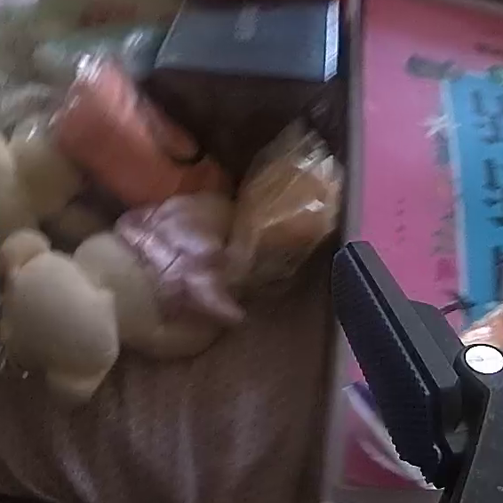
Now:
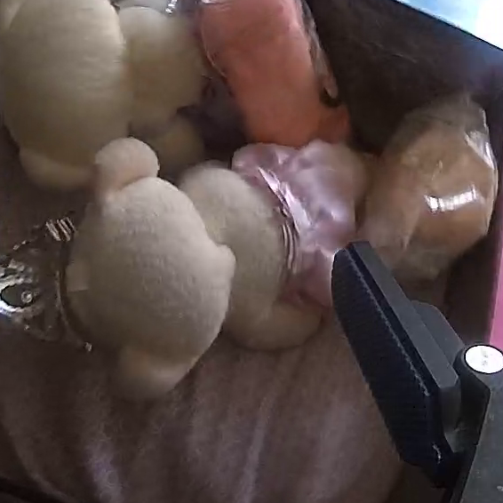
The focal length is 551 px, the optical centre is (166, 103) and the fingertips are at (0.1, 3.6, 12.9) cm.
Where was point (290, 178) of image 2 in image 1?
[153, 229]
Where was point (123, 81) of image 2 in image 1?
[20, 189]
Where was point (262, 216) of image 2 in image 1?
[129, 262]
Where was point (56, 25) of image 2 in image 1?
out of view
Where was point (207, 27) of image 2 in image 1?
[60, 140]
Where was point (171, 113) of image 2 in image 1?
[67, 201]
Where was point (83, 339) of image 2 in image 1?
[21, 370]
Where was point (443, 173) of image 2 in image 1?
[277, 196]
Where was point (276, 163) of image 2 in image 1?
[143, 221]
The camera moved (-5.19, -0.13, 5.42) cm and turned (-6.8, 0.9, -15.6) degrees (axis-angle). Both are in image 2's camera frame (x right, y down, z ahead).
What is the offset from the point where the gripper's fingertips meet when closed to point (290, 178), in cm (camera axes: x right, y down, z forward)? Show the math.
In image 1: (153, 229)
Lens distortion: small
With the camera's turn undone = (153, 229) rotated by (6.8, -0.9, 15.6) degrees = (121, 153)
Shift in x = 121 - 290 = -169 px
Pixels from centre = 121 - 166 = -45 px
Depth = (focal length × move right - pixels from centre × move ahead) / shift = (551 × (-5.19) - (-45) × 5.42) / (-169) = (-2859.69 - (-243.9)) / (-169) = -2615.79 / (-169) = 15.5 cm
Right of the camera = (x - centre x) × depth / focal length = (290 - 166) × 15.5 / 551 = 3.5 cm
Down from the camera = (y - centre y) × depth / focal length = (178 - 103) × 15.5 / 551 = 2.1 cm
From the fingertips = (right, down, depth) - fingertips = (3.5, 2.1, 15.5) - (0.1, 3.6, 12.9) = (3.4, -1.5, 2.6) cm
Would the fingertips close on that exact spot? no
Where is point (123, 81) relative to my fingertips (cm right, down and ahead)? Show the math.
In image 1: (20, 189)
Lens distortion: small
With the camera's turn undone = (20, 189) rotated by (6.8, -0.9, 15.6) degrees = (3, 81)
Shift in x = 3 - 123 = -120 px
Pixels from centre = 3 - 166 = -163 px
Depth = (focal length × move right - pixels from centre × move ahead) / shift = (551 × (-5.19) - (-163) × 5.42) / (-120) = (-2859.69 - (-883.46)) / (-120) = -1976.23 / (-120) = 16.5 cm
Right of the camera = (x - centre x) × depth / focal length = (123 - 166) × 16.5 / 551 = -1.3 cm
Down from the camera = (y - centre y) × depth / focal length = (81 - 103) × 16.5 / 551 = -0.7 cm
From the fingertips = (right, down, depth) - fingertips = (-1.3, -0.7, 16.5) - (0.1, 3.6, 12.9) = (-1.4, -4.3, 3.6) cm
Would the fingertips close on that exact spot? no
